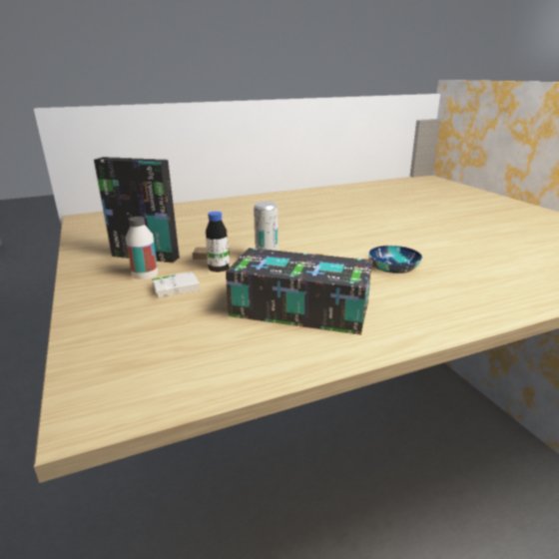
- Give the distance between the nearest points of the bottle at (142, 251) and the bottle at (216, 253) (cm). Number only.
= 11.0
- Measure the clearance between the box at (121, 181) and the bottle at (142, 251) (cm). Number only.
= 4.1
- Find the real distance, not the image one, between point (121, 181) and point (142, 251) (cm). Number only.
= 17.4
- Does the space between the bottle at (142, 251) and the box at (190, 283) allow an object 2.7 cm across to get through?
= yes
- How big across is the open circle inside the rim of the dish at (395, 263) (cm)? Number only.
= 11.4
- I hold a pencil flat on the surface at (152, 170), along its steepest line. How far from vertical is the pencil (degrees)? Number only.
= 0
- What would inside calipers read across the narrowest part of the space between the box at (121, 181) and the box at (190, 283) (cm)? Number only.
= 10.3
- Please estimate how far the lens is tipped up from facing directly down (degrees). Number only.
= 64
